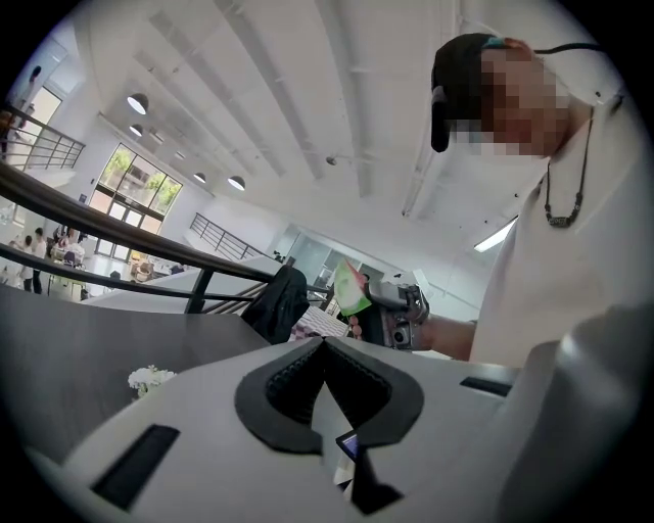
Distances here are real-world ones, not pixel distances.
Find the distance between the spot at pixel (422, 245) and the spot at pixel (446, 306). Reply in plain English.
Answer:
Somewhere around 1.4 m.
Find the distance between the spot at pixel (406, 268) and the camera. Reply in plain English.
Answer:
It's about 3.1 m away.
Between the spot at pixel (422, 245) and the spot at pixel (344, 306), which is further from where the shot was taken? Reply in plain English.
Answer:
The spot at pixel (422, 245) is more distant.
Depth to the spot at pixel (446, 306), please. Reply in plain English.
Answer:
Approximately 2.7 m.
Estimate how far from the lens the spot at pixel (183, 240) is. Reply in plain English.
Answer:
The spot at pixel (183, 240) sits about 4.7 m away.
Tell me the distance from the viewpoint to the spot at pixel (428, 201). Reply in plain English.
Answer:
It's about 2.5 m away.
